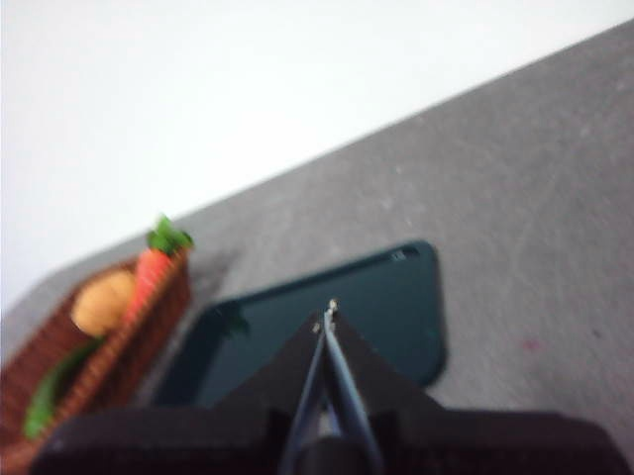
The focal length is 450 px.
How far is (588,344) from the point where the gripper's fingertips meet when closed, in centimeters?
21.0

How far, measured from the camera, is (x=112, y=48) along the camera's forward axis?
71.5 cm

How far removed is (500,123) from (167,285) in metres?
0.440

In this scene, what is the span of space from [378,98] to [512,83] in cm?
19.8

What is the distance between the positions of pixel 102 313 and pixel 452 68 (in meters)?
0.593

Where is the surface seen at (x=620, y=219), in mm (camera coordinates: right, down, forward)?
(219, -13, 332)

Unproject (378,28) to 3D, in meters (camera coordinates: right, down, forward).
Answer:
(0.080, -0.309, 0.665)

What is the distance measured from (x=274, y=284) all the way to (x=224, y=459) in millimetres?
422

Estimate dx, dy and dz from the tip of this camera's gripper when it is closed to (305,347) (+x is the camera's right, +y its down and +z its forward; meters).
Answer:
(-0.005, -0.004, -0.019)

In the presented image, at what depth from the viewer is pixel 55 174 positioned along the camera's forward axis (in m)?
0.843

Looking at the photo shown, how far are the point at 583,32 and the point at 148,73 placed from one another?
669mm

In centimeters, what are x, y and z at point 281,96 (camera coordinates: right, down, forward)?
(-7.0, -22.9, 73.2)

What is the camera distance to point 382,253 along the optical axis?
1.406 feet

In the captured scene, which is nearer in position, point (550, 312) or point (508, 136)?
point (550, 312)

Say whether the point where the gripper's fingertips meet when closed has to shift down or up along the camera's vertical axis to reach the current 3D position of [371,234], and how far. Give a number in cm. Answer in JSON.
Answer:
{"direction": "up", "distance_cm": 3.2}

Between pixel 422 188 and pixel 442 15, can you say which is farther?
pixel 442 15

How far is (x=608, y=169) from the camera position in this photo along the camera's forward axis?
386 millimetres

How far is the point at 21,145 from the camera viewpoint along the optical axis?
815 millimetres

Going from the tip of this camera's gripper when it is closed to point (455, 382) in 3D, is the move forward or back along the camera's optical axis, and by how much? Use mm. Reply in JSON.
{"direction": "forward", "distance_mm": 159}

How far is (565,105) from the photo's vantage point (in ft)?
1.705

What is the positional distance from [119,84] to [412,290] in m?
0.633

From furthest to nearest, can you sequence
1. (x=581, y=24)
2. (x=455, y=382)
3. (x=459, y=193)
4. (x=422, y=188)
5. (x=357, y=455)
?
(x=581, y=24) > (x=422, y=188) > (x=459, y=193) > (x=455, y=382) > (x=357, y=455)

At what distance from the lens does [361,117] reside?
73.9cm

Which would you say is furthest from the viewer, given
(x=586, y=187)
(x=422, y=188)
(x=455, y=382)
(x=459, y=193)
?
(x=422, y=188)

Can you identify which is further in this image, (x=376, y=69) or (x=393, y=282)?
(x=376, y=69)

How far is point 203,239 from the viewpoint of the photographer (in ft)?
2.305

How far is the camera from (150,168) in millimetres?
822
